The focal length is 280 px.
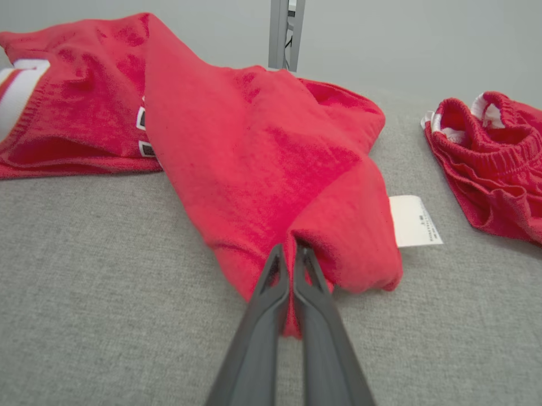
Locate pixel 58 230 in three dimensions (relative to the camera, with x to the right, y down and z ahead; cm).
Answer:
(-10.7, 1.4, 14.4)

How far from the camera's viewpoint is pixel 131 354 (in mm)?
111

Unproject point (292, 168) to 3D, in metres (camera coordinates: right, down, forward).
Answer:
(0.009, -0.014, 0.114)

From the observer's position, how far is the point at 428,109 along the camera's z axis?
309 mm

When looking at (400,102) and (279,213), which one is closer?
(279,213)

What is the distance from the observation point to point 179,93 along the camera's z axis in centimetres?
14.4

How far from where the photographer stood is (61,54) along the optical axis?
16.7cm

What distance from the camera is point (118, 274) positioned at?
132 mm

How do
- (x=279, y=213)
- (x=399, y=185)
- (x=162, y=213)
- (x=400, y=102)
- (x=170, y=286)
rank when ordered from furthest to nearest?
(x=400, y=102)
(x=399, y=185)
(x=162, y=213)
(x=170, y=286)
(x=279, y=213)

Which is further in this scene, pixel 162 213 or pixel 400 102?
pixel 400 102

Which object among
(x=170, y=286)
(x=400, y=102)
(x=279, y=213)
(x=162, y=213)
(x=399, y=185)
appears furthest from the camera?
(x=400, y=102)

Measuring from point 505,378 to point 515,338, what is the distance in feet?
0.071

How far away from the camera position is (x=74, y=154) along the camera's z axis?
0.164 metres

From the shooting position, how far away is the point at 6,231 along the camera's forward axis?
143mm

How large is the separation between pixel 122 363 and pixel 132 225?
0.214ft

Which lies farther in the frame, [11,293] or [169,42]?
[169,42]

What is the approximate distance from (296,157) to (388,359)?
93mm

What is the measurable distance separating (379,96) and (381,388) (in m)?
0.311

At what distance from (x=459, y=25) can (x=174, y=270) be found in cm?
66.8

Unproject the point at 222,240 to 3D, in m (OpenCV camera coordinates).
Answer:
(-0.017, 0.013, 0.101)

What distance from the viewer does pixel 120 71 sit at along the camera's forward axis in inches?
6.44

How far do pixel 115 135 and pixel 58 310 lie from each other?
0.307ft

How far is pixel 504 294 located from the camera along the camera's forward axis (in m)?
0.137
